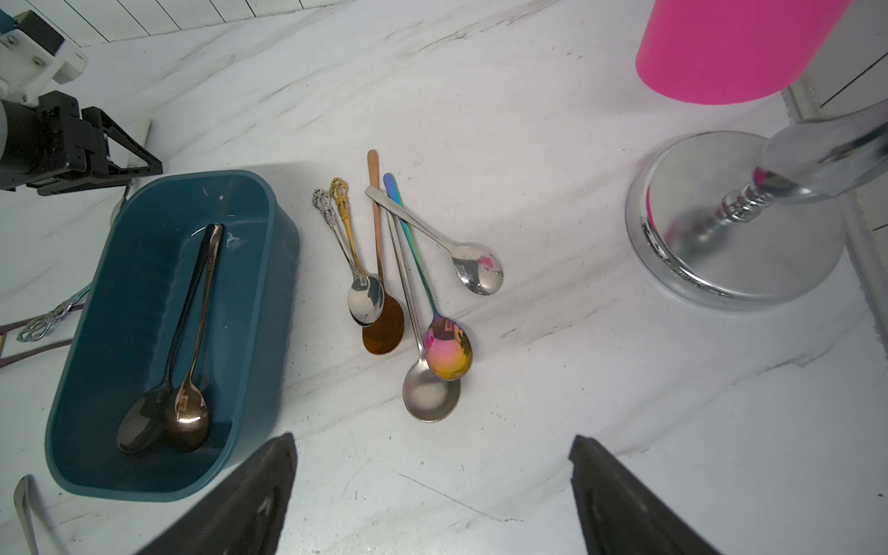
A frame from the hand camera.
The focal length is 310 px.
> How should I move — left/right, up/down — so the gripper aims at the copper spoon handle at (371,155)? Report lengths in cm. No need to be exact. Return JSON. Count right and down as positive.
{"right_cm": -7, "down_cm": -5}
